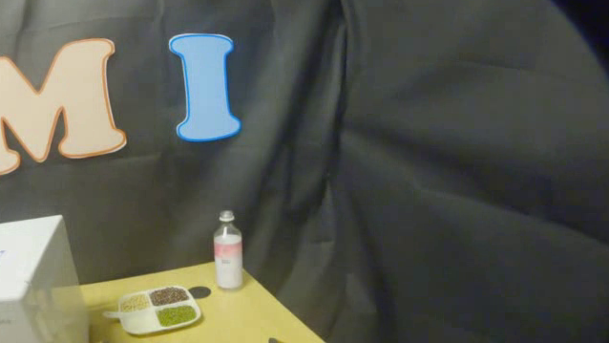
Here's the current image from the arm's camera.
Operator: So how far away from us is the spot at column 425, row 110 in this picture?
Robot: 659 mm
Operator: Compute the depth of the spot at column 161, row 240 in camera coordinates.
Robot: 643 mm
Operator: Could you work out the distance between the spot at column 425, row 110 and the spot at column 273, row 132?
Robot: 384 mm
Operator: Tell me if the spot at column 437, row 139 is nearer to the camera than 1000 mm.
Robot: yes
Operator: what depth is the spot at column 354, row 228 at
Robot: 838 mm
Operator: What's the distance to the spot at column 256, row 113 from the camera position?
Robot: 749 mm
